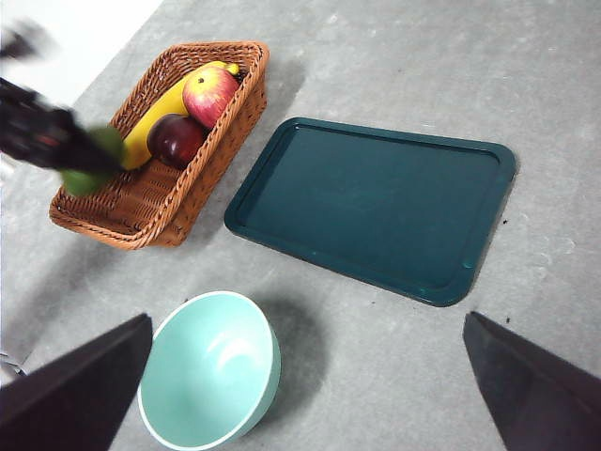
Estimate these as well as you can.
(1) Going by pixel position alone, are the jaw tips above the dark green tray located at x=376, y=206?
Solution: No
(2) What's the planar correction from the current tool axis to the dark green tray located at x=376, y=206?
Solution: 0.065 m right; 0.059 m down
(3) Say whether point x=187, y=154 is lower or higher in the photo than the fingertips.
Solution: Higher
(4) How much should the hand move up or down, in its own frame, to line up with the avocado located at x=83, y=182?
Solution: 0.047 m down
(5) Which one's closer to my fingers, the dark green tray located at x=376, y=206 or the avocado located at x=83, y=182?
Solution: The dark green tray
